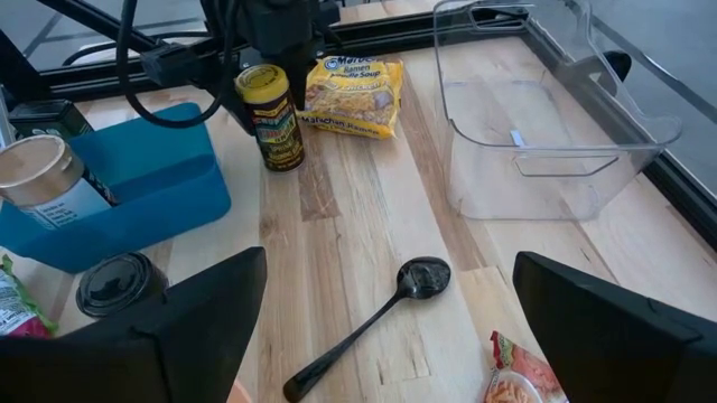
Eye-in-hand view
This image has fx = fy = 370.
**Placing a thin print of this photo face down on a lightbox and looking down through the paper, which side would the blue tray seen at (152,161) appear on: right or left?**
right

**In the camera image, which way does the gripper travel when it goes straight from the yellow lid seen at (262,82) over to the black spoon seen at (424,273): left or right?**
right

